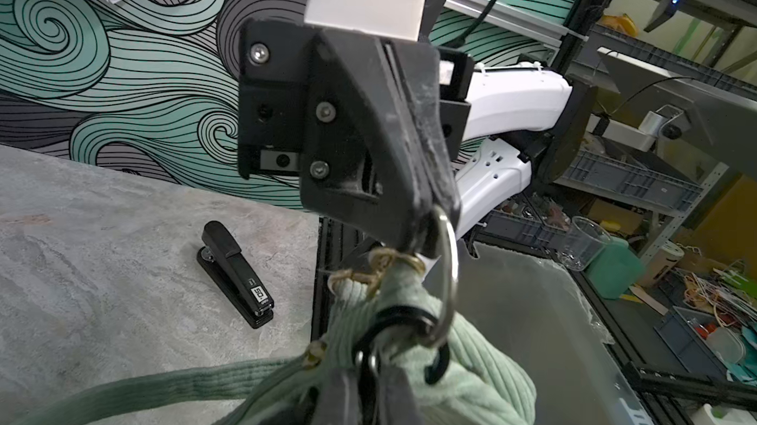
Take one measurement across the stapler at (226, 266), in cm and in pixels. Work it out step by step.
Physical size ~ 15.0 cm
Edge pixels: (203, 229), (264, 324)
Size in pixels = sqrt((264 - 203)**2 + (324 - 229)**2) = 113 px
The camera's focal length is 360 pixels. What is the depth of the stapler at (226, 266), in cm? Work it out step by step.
Distance from the camera = focal length * physical size / size in pixels = 360 * 15.0 / 113 = 47.8 cm
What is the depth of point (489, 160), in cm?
45.6
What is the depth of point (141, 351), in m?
0.41
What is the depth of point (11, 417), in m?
0.33
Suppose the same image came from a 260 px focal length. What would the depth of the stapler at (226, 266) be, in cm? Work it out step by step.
Distance from the camera = focal length * physical size / size in pixels = 260 * 15.0 / 113 = 34.5 cm
